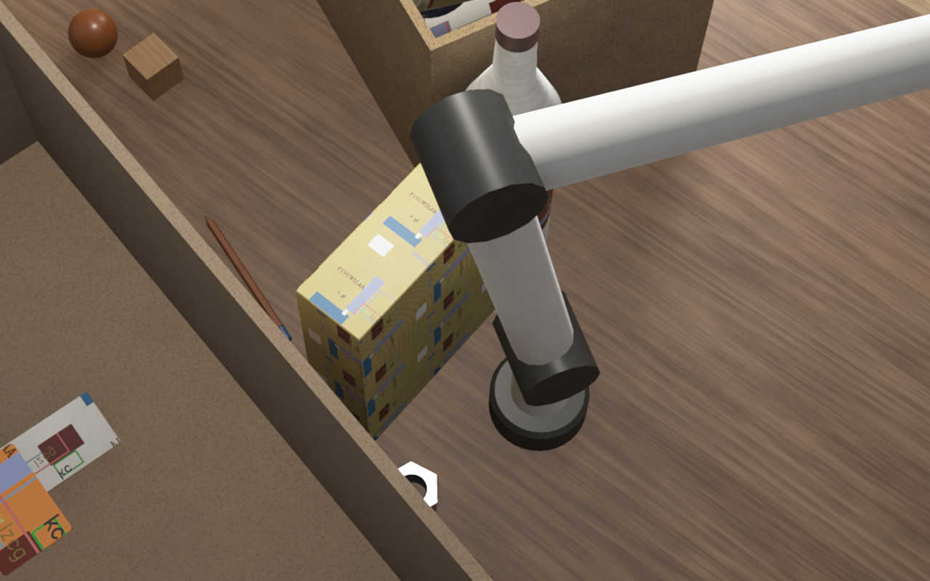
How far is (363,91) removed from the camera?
1449 millimetres

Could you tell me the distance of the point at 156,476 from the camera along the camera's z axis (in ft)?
4.228

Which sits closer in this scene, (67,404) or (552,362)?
(552,362)

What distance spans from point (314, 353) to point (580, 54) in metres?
0.327

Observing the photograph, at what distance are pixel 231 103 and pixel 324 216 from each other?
14.0 cm

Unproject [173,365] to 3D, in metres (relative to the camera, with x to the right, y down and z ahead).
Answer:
(-0.235, 0.060, 1.330)

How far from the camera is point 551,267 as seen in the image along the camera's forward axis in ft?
3.524

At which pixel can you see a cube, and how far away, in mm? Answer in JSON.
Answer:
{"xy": [153, 67], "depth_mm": 1417}

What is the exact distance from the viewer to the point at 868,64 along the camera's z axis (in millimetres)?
1022

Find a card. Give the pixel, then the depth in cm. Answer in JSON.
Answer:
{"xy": [25, 513], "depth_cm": 112.3}

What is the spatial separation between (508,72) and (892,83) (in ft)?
0.871

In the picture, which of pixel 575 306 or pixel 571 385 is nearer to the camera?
pixel 571 385

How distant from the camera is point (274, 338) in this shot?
1.104 m

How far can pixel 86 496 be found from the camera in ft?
4.203

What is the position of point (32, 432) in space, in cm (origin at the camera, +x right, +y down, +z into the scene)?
(-32.6, 10.7, 124.7)

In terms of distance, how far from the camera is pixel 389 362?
3.959ft

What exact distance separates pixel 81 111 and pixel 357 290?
241 millimetres

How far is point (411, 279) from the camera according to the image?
1141 millimetres

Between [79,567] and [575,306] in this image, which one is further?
[575,306]
